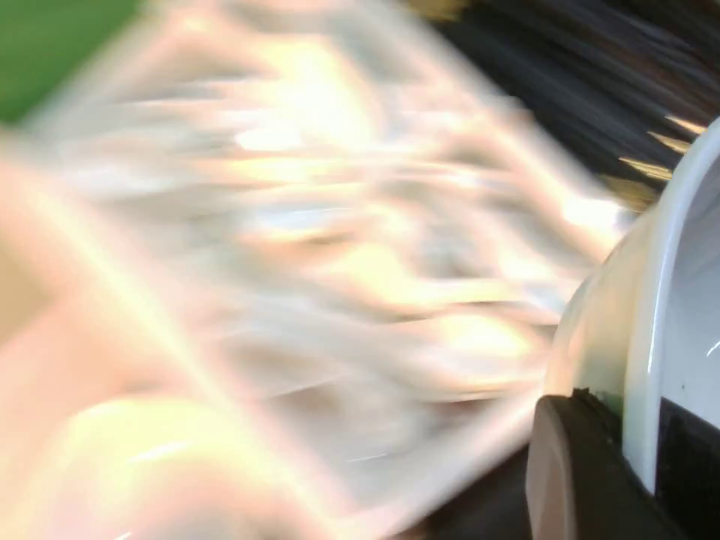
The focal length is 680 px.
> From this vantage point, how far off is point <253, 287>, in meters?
0.393 m
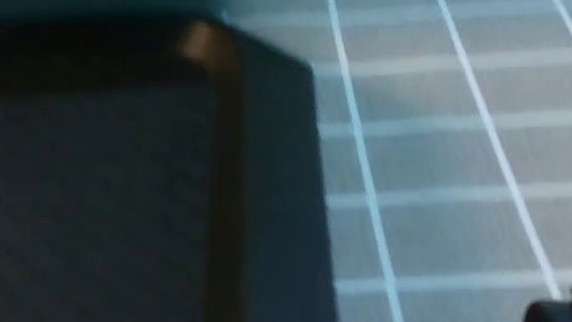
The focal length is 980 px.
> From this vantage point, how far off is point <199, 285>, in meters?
0.312 m
